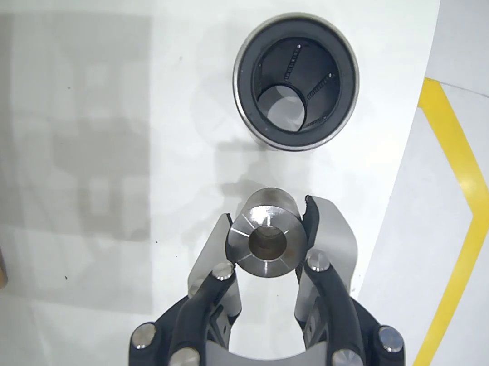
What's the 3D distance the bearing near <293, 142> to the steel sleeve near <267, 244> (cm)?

4.7 centimeters

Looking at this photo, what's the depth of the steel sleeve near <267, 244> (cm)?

10.0 centimeters

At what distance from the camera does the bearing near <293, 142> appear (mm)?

91 millimeters

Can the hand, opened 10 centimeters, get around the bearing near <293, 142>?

yes

